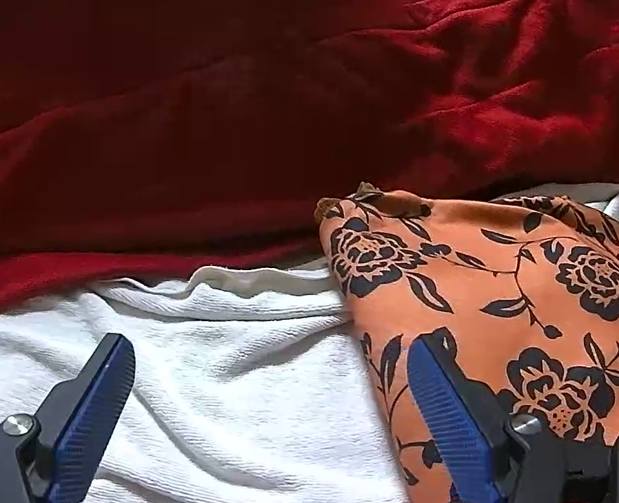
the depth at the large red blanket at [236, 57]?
40.5 centimetres.
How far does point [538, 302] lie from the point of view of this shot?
26.3 centimetres.
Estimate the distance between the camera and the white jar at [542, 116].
Not in this picture.
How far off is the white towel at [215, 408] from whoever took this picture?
27.9 centimetres.
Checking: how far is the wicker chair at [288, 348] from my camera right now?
Not in the image.
